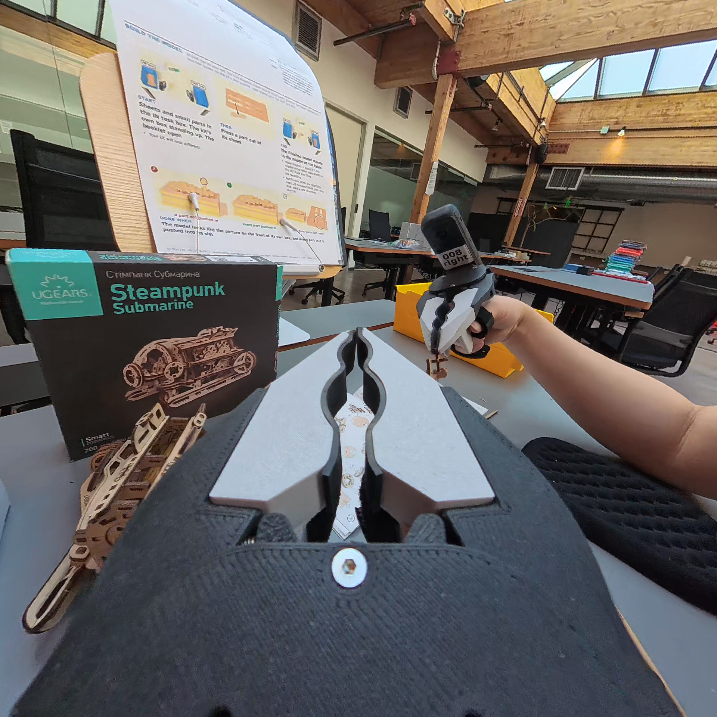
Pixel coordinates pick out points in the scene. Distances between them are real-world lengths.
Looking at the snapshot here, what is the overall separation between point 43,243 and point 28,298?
992 mm

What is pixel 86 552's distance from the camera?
169 millimetres

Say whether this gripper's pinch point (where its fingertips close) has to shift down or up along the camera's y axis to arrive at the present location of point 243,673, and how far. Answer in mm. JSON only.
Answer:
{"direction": "down", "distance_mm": 56}

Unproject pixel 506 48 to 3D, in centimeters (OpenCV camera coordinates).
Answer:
(172.4, -362.1, 351.2)

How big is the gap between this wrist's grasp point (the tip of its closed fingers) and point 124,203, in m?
0.348

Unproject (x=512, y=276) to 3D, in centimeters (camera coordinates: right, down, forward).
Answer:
(84.2, -45.1, 164.8)

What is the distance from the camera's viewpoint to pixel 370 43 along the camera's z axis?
14.352 feet

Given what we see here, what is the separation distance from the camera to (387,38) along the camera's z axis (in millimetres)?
4416

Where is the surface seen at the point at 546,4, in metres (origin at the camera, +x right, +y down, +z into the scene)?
(2.006, -3.779, 3.210)

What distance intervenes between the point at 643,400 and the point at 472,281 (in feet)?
0.774

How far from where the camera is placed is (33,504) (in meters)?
0.224

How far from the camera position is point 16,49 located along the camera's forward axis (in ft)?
8.394

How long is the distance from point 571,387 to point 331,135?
543 millimetres

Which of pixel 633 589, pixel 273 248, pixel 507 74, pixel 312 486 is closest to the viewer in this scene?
pixel 312 486

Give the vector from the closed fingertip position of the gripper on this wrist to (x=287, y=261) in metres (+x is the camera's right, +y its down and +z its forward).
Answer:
(-0.110, -0.136, 0.317)

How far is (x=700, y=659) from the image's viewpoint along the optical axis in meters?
0.201

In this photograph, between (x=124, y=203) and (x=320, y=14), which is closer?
(x=124, y=203)

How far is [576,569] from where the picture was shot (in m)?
0.053

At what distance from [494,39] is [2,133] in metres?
5.162

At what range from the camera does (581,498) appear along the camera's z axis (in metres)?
0.290

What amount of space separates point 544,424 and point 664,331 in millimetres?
2235

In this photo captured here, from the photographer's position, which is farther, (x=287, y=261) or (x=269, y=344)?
(x=287, y=261)

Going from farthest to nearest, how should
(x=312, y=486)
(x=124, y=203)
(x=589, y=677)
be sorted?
1. (x=124, y=203)
2. (x=312, y=486)
3. (x=589, y=677)

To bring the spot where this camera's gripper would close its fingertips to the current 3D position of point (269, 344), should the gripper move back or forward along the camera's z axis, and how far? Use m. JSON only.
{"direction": "forward", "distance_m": 0.196}

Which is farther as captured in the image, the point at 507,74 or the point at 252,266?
the point at 507,74

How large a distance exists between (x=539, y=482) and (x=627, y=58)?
304.50 inches

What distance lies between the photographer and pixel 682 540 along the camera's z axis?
0.264 m
